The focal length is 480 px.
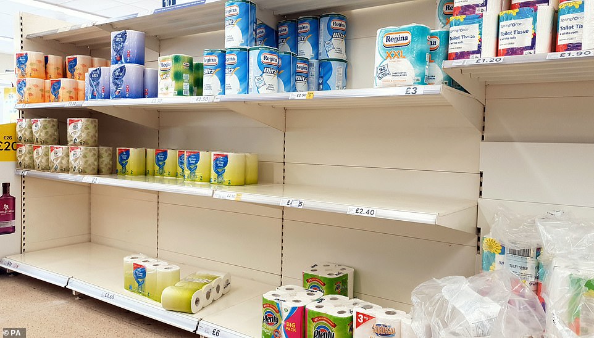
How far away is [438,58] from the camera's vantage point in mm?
1802

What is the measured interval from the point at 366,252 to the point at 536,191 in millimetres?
857

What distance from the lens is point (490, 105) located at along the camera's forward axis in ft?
6.64

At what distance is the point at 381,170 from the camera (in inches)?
92.1

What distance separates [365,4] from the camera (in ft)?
7.57

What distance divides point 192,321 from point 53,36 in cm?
241

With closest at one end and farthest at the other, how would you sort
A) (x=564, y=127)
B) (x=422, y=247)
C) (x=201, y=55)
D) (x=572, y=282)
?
(x=572, y=282) → (x=564, y=127) → (x=422, y=247) → (x=201, y=55)

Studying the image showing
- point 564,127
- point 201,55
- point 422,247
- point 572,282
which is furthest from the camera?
point 201,55

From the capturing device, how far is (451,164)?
2146mm

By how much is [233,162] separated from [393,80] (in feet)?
3.38

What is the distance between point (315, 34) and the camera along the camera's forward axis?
7.53 ft

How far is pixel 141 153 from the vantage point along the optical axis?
2977 millimetres

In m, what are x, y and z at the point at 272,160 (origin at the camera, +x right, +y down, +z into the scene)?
(-0.14, -0.05, 2.73)

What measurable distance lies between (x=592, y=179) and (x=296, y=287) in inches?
50.0

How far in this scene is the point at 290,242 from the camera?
2.68 m

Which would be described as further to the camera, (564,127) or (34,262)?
(34,262)

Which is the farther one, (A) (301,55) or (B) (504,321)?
(A) (301,55)

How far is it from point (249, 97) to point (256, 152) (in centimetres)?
71

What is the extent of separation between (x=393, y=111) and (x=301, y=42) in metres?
0.56

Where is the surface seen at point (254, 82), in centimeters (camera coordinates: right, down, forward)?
(-19, -39, 213)

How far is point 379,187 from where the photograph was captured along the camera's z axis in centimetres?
235

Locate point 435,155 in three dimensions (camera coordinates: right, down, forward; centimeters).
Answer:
(64, -6, 219)
